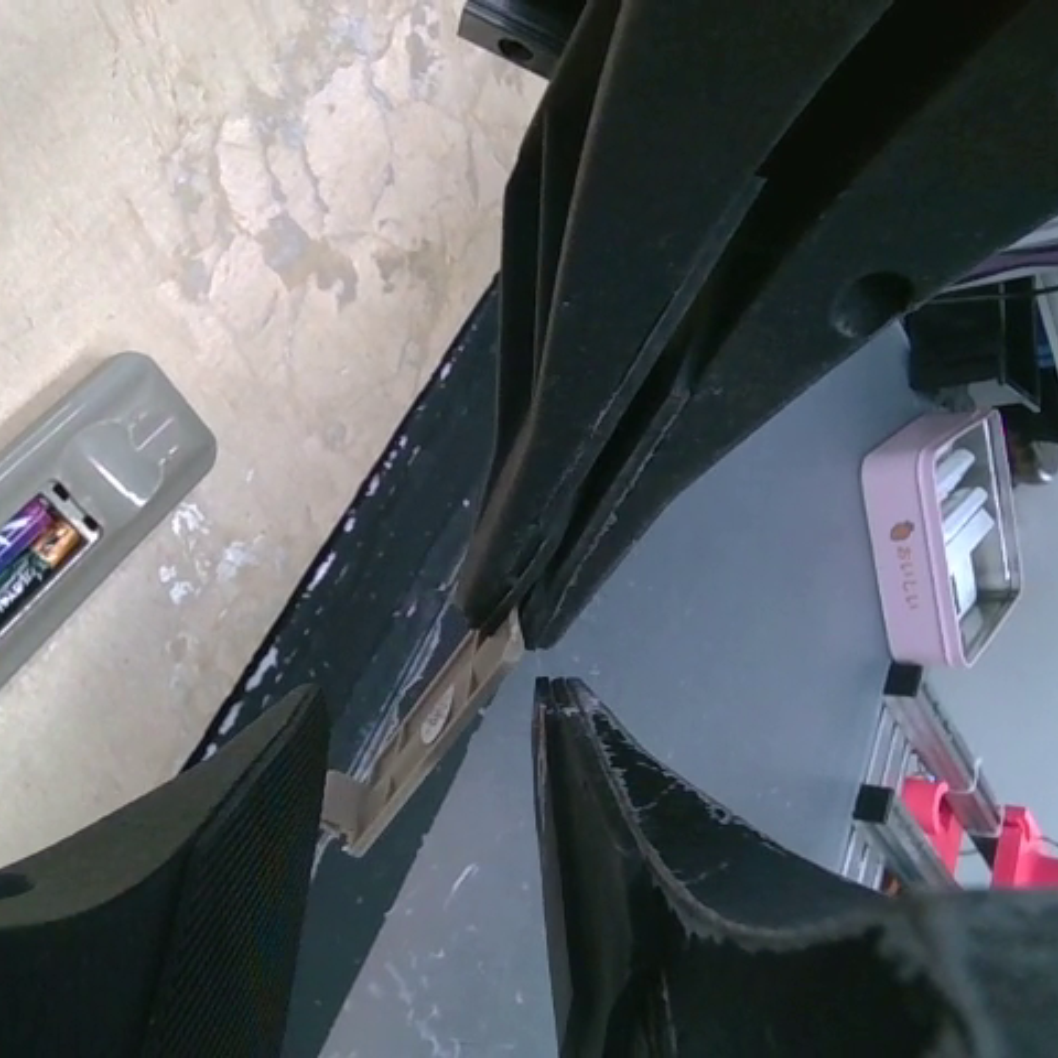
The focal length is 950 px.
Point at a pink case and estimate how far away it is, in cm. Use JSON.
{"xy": [929, 640], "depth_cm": 77.9}
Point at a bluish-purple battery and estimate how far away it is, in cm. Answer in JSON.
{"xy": [14, 538], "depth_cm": 27.5}
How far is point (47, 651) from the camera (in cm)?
30.1
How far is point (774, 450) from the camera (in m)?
0.663
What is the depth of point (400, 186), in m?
0.419
